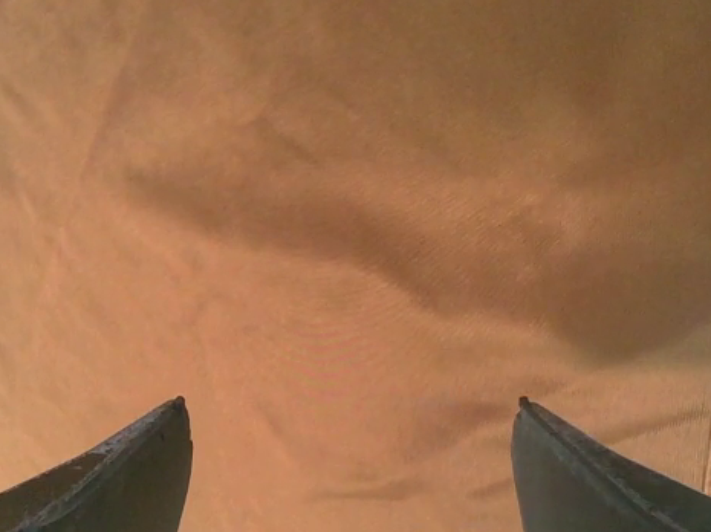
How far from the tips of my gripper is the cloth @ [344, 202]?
Approximately 60 millimeters.

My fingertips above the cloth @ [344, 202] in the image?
No.

